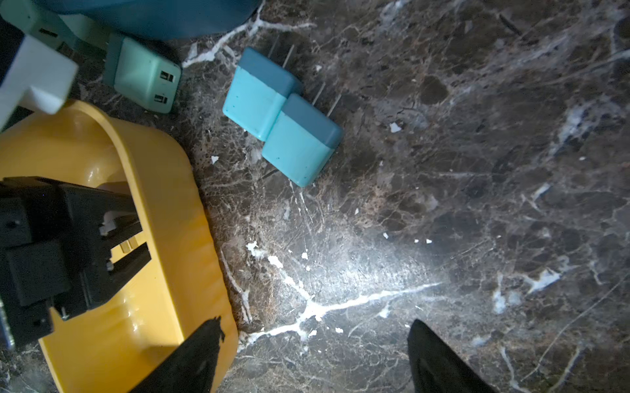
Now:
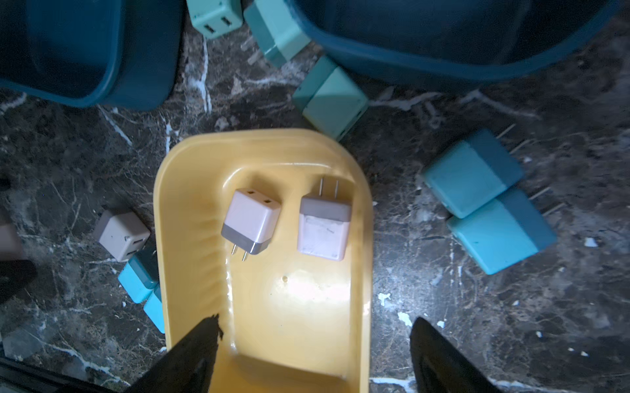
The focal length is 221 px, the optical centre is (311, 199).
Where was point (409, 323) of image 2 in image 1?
[280, 265]
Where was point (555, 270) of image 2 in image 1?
[376, 166]
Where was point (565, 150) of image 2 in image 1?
[344, 46]
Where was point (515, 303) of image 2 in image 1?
[356, 211]
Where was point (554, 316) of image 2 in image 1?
[391, 213]
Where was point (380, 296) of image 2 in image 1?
[249, 246]
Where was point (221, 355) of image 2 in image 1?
[136, 350]
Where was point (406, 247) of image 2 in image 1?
[254, 191]
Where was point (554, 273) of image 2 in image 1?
[377, 169]
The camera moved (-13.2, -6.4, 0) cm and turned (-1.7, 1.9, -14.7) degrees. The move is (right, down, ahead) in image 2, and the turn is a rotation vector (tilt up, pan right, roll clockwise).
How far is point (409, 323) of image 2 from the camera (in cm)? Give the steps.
Match in image 1: (280, 265)
Lens distortion: small, but non-square pixels can throw off triangulation
Depth by eye ≈ 19.5 cm
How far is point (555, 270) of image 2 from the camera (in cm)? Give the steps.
Match in image 1: (376, 166)
Lens distortion: small
Corrected for the turn = (376, 166) rotated by (1.7, -1.9, 14.7) degrees = (375, 176)
Parallax in x = 375 − 555 = -180 px
Pixels from centre = 375 − 311 = 64 px
Depth = (focal length × move right − pixels from centre × move ahead) / parallax = (221 × (-13.2) − 64 × 0) / (-180) = (-2917.2 − 0) / (-180) = -2917.2 / (-180) = 16.2 cm
